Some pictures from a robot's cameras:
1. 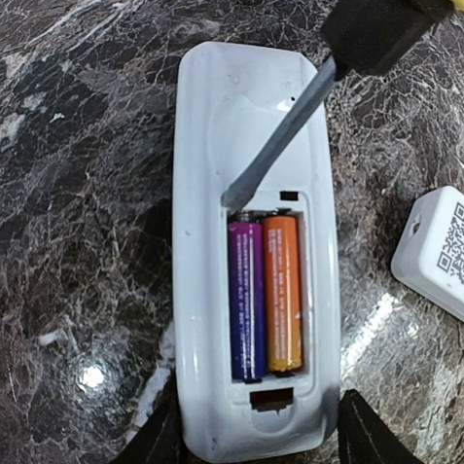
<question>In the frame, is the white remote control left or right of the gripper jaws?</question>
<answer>right</answer>
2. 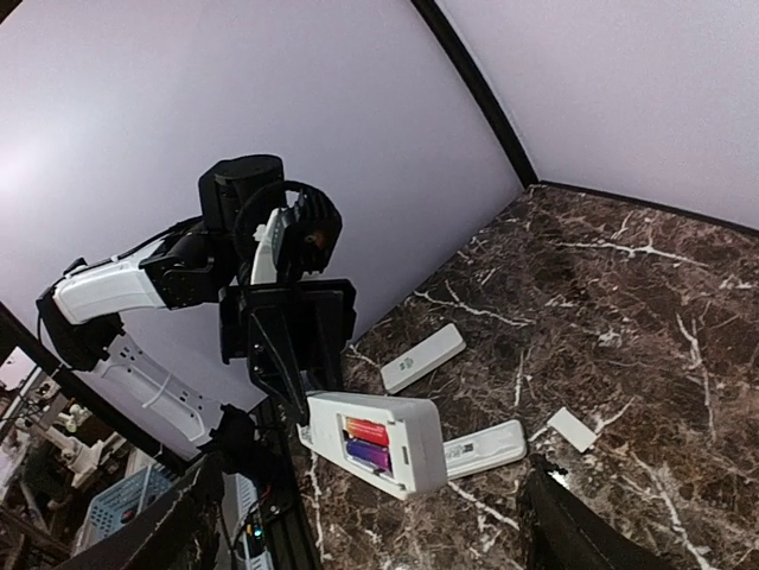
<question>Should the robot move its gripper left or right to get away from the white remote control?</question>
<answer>left</answer>
